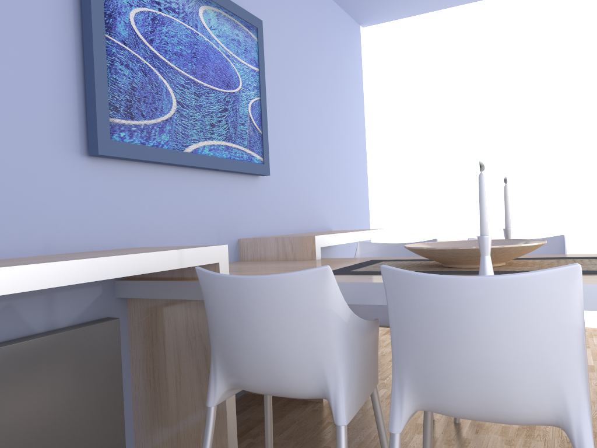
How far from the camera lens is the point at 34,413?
1.61 metres

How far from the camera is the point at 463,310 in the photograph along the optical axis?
115cm

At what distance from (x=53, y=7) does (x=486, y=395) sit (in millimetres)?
1857

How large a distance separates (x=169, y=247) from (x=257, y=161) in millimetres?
1107

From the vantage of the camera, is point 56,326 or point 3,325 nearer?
point 3,325

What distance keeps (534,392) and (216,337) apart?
857mm

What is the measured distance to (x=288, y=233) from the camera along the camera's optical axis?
3.33 metres

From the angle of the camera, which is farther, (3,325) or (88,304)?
(88,304)

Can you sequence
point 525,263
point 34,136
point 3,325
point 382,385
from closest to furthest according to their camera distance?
point 3,325 < point 34,136 < point 525,263 < point 382,385

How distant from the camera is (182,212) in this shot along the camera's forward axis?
2409 mm

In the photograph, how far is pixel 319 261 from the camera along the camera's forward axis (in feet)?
8.16

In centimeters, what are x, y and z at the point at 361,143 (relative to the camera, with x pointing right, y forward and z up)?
(56, 464, 72)

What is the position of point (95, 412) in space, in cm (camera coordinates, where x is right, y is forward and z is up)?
(-71, 182, -66)

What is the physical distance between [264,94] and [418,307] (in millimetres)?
2070

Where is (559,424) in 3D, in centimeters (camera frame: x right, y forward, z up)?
(58, 116, -45)

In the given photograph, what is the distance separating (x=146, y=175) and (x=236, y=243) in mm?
737

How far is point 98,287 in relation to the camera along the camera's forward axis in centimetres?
195

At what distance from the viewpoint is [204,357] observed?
6.26ft

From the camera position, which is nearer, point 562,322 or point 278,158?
point 562,322

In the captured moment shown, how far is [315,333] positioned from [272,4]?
100 inches

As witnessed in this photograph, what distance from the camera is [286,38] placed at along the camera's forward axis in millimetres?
3426

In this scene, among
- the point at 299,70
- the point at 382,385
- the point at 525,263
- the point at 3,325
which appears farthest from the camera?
the point at 299,70

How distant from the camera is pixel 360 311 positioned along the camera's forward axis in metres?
2.74
